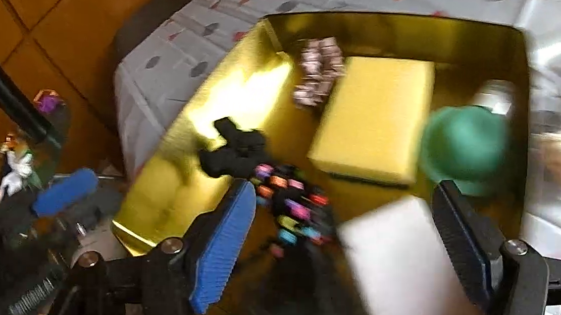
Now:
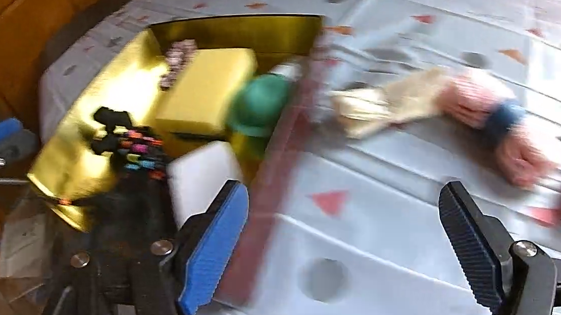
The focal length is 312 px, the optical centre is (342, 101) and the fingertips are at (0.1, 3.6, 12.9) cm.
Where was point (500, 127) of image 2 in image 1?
out of view
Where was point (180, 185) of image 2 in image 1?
[368, 262]
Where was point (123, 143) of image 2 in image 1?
[263, 191]
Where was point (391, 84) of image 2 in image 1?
out of view
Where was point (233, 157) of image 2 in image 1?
[431, 218]
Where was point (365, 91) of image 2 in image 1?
out of view
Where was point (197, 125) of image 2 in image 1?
[377, 172]
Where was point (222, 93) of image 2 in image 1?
[406, 128]
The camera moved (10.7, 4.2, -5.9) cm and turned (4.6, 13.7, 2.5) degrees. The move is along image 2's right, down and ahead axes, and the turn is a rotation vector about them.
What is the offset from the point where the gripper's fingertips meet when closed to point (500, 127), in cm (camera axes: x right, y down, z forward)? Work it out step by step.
In image 1: out of view, so can't triangulate
Depth by eye ≈ 23.1 cm
Right of the camera ≈ 12.9 cm
Down from the camera ≈ 2.1 cm
Offset = (right, down, depth) - fingertips = (12.9, 2.1, 23.1) - (0.1, 3.6, 12.9) = (12.8, -1.5, 10.2) cm
Between the fingers? no
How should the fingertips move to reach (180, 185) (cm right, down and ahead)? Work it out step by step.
In image 1: (368, 262)
Lens distortion: too large to triangulate
Depth by eye ≈ 22.0 cm
Right of the camera ≈ -13.1 cm
Down from the camera ≈ 6.8 cm
Offset = (right, down, depth) - fingertips = (-13.1, 6.8, 22.0) - (0.1, 3.6, 12.9) = (-13.2, 3.2, 9.1) cm
Between the fingers? no
